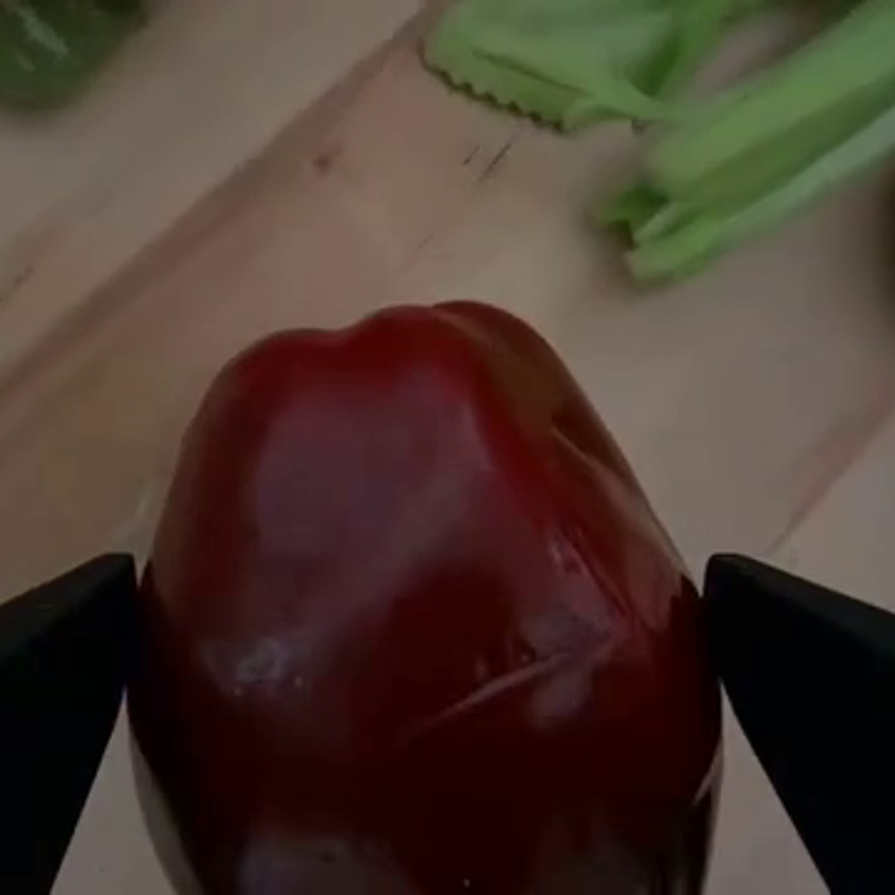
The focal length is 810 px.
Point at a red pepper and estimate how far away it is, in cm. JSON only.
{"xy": [428, 692], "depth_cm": 8.0}
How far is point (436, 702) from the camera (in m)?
0.080
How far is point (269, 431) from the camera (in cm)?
8.9
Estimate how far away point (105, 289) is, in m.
0.142
